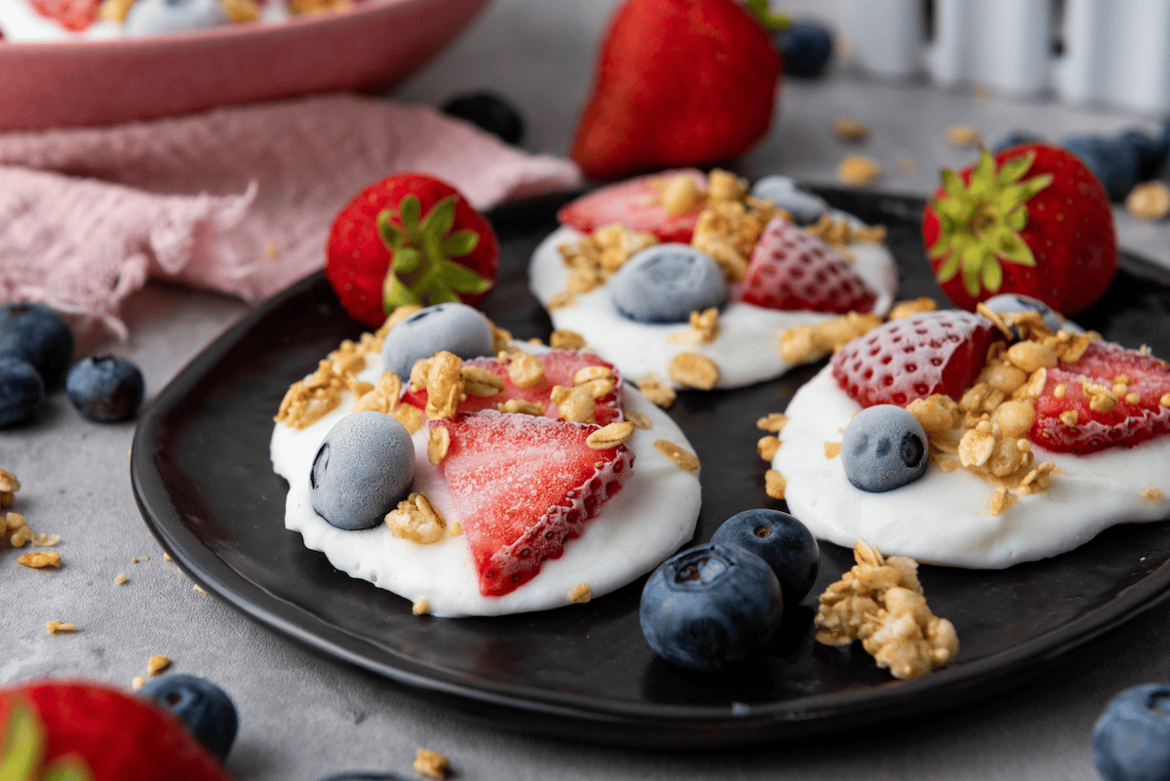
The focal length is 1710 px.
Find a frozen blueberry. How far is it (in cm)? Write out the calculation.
Position in the image: (710, 606)
Edges: (642, 626), (779, 588)
Size in the image = sqrt((779 - 642)^2 + (626 - 588)^2) = 142 px
Real size: about 1.7 cm
Depth = focal length * real size / size in the image = 1710 * 1.7 / 142 = 20.5 cm
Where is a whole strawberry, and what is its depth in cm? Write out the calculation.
Position in the image: (1023, 230)
Edges: (922, 223), (1116, 238)
Size in the image = sqrt((1116 - 922)^2 + (238 - 223)^2) = 195 px
Real size: about 3.0 cm
Depth = focal length * real size / size in the image = 1710 * 3.0 / 195 = 26.3 cm
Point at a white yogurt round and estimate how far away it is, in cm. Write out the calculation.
Position in the image: (449, 560)
Edges: (288, 525), (695, 522)
Size in the image = sqrt((695 - 288)^2 + (525 - 522)^2) = 407 px
Real size: about 5.3 cm
Depth = focal length * real size / size in the image = 1710 * 5.3 / 407 = 22.3 cm
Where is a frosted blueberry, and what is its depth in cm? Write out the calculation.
Position in the image: (362, 470)
Edges: (331, 524), (391, 417)
Size in the image = sqrt((391 - 331)^2 + (524 - 417)^2) = 123 px
Real size: about 1.6 cm
Depth = focal length * real size / size in the image = 1710 * 1.6 / 123 = 22.2 cm
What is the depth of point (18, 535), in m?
0.243
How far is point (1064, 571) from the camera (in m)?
0.220
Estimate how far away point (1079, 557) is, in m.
0.222
